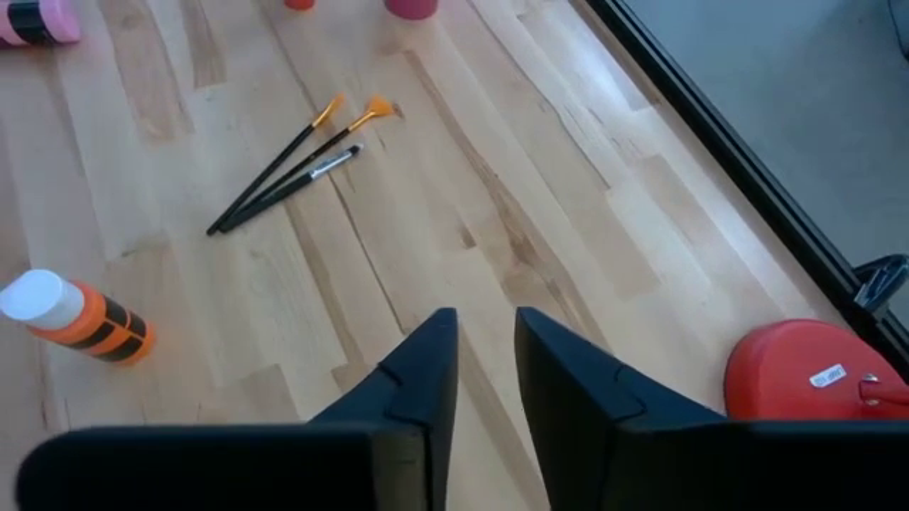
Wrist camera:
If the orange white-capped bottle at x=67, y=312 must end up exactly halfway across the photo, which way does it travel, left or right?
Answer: Right
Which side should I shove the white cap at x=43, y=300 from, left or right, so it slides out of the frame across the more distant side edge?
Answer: Left
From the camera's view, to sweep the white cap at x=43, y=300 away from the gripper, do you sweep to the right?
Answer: No
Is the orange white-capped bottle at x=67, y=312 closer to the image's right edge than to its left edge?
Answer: No
